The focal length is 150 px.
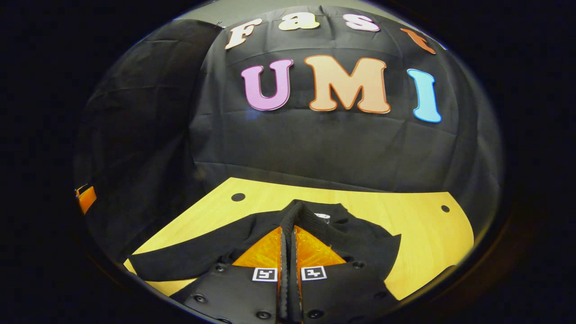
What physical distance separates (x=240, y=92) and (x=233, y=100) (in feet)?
0.23

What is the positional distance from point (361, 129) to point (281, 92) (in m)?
0.40

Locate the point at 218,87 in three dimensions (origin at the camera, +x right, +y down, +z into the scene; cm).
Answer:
(-38.4, -58.9, 65.3)

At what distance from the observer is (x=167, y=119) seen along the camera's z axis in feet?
1.89

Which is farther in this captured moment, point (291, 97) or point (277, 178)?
point (277, 178)

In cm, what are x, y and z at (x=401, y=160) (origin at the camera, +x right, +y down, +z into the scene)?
(51.4, -7.8, 50.1)

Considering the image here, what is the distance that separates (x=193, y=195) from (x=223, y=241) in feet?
2.67

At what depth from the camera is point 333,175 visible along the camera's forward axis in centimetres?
67.8

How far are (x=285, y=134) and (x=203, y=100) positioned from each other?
0.62 m

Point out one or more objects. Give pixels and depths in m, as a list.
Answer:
- yellow wooden table [405,216]: 0.348 m
- black jacket [360,241]: 0.280 m

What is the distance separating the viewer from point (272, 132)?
69.5cm

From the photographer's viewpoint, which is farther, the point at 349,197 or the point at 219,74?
the point at 219,74

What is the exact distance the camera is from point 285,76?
53.0 centimetres

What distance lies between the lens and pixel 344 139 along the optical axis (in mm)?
582

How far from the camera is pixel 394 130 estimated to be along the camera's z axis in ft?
1.53

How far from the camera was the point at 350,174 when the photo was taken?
25.15 inches

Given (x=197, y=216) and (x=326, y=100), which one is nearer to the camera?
(x=197, y=216)

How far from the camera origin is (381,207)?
0.42m
